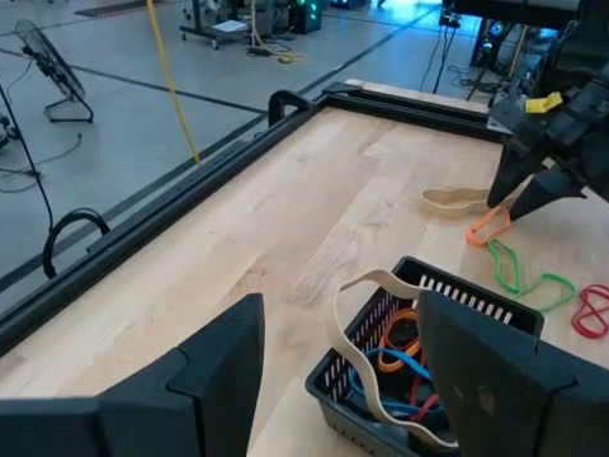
the point at (47,43) ↔ the point at (164,98) distance (m) ... 0.77
viewer distance to the point at (302,62) (m) ... 3.86
farther object (the point at (47,43) | the point at (53,220)) ... point at (47,43)
